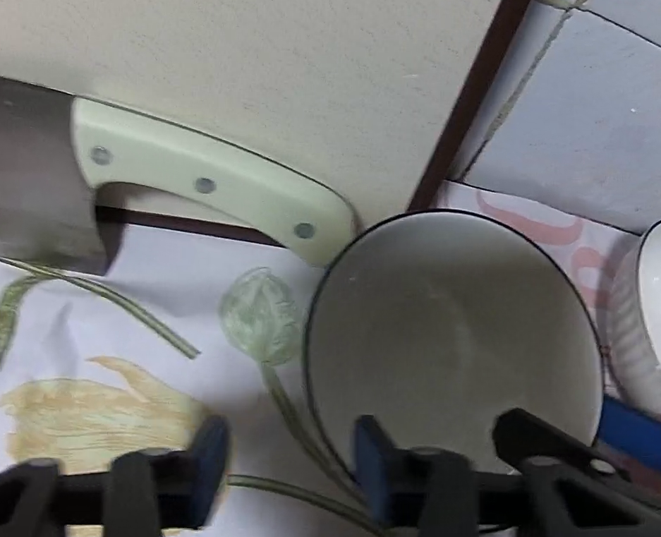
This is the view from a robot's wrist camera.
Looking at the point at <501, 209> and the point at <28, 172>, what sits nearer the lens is the point at <28, 172>.
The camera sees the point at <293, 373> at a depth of 21.6 cm.
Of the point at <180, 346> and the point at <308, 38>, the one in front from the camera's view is the point at <308, 38>.
